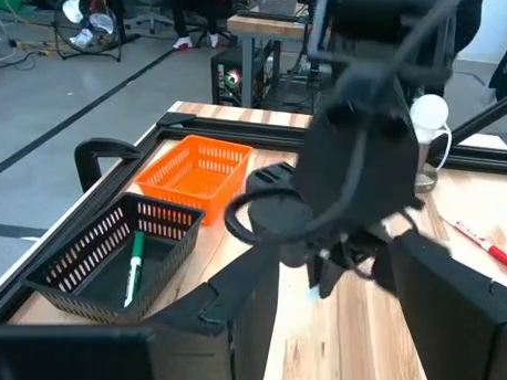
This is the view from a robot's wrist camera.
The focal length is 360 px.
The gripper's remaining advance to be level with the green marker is 26.3 centimetres.
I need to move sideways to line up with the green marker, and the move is 20.9 centimetres left.
